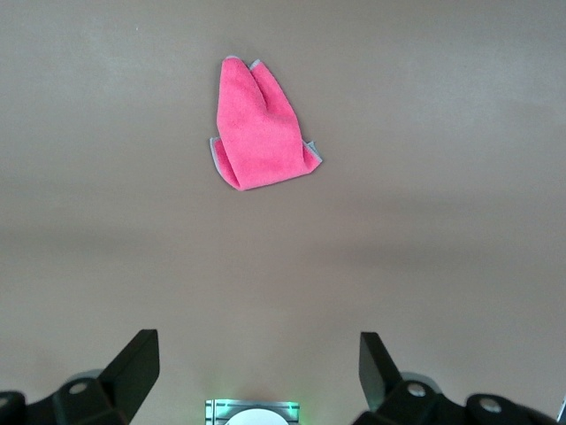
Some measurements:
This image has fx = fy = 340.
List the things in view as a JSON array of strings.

["pink cloth", "greyish surface", "two black gripper fingers", "green-lit device with a white rounded part"]

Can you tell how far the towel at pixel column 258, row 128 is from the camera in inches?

Close to 20.7 inches.

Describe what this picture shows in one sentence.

A crumpled pink cloth with pale edging lies on a plain greyish surface, with two black gripper fingers and part of a green-lit device at the bottom edge.

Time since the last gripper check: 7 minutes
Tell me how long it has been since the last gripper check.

It has been 7 minutes since the last gripper check.

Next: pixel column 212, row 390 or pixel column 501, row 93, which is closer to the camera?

It's pixel column 501, row 93.

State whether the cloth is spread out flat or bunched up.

The cloth is bunched up and loosely folded.

